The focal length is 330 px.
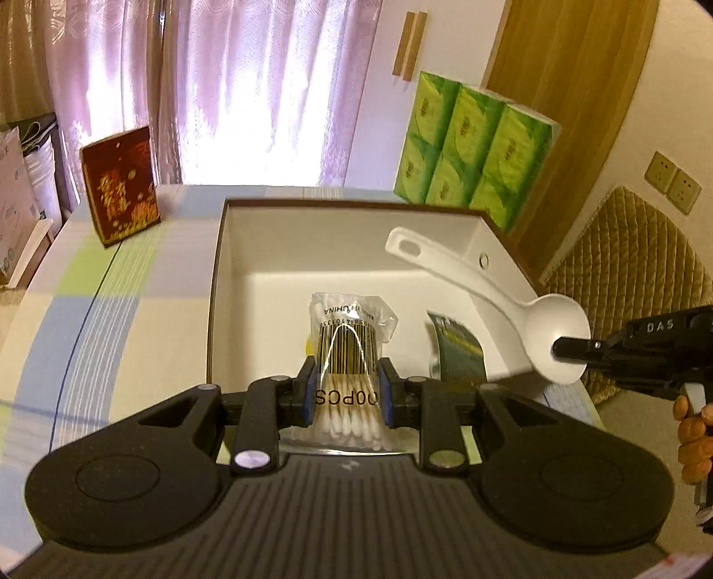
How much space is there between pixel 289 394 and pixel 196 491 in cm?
5.2

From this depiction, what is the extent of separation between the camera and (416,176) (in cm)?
60.5

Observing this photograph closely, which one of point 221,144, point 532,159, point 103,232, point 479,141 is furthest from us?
point 221,144

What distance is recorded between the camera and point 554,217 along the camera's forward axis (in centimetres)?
82.2

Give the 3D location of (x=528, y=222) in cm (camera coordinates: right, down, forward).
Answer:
(49.4, -16.8, 81.3)

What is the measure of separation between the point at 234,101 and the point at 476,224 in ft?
3.92

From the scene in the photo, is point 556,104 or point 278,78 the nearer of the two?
point 556,104

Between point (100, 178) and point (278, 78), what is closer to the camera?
point (100, 178)

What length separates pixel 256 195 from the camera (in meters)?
0.57

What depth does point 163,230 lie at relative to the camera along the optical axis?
0.46 metres

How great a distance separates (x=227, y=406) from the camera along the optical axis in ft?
0.29

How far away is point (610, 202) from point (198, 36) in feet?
4.86

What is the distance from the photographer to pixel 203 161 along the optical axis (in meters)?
1.29

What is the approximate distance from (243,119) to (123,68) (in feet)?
1.94

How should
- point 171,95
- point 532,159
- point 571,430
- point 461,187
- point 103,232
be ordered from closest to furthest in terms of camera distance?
1. point 571,430
2. point 103,232
3. point 532,159
4. point 461,187
5. point 171,95

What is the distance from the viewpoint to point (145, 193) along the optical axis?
409 millimetres

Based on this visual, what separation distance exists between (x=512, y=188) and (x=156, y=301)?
547mm

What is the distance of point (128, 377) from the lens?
0.943 ft

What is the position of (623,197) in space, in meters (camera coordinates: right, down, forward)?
(0.706, -0.220, 0.618)

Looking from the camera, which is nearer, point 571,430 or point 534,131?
point 571,430

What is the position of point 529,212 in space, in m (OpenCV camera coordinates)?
(0.482, -0.190, 0.787)

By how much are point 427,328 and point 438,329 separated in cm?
4.6

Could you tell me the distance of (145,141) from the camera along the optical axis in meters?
0.36
